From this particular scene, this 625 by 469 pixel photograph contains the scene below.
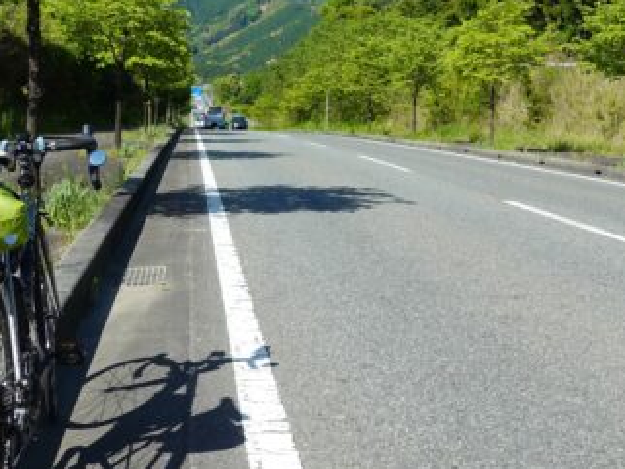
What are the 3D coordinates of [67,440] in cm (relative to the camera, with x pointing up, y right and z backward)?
(-77, -92, -318)

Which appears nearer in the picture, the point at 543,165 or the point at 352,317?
the point at 352,317

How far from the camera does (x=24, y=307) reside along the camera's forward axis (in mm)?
2927

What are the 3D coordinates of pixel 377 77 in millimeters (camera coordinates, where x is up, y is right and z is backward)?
(8638, 3568, -45278)

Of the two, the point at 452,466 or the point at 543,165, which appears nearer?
the point at 452,466

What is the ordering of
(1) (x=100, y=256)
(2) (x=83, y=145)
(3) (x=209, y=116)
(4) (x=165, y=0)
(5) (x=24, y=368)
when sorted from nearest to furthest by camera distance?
1. (5) (x=24, y=368)
2. (2) (x=83, y=145)
3. (1) (x=100, y=256)
4. (4) (x=165, y=0)
5. (3) (x=209, y=116)

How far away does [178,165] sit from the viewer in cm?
1750

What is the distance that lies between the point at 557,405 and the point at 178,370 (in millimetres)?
1697

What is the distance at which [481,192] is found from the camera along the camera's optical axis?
38.8 ft

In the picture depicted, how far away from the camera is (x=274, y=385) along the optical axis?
376 centimetres

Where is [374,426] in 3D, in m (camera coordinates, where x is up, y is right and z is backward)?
(-0.74, 0.24, -3.31)

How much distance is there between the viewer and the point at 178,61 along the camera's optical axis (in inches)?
844

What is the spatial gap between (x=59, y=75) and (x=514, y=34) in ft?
52.6

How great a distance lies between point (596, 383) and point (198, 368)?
1.82m

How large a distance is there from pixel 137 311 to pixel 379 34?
153ft

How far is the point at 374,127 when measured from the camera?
5173cm

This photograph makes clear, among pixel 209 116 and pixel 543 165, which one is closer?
pixel 543 165

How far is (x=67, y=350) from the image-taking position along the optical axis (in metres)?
3.64

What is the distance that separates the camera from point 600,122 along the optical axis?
2635cm

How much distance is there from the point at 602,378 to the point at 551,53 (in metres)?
30.8

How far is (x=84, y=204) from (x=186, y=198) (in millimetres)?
3165

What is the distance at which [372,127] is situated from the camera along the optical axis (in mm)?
52413

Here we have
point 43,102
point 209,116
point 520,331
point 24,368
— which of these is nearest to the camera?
point 24,368
